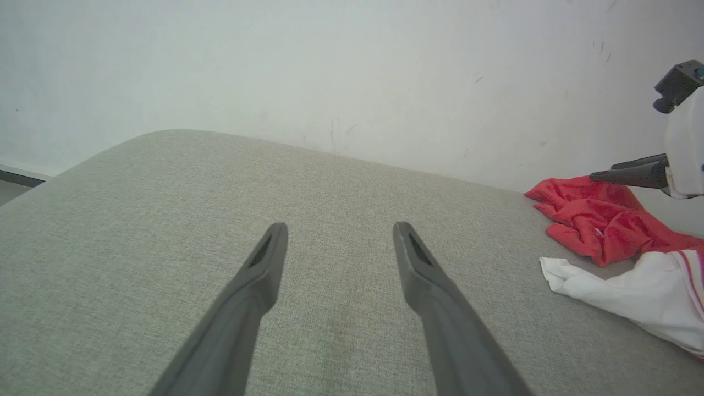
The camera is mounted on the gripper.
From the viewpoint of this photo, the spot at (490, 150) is 51.3 cm away.
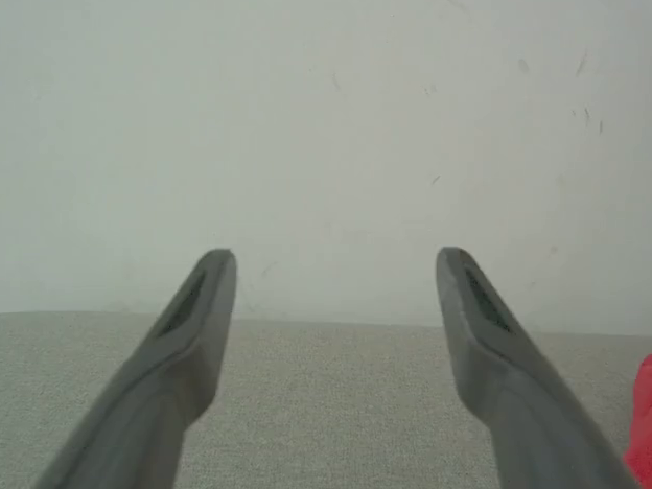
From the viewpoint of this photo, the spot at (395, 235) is 62.0 cm away.
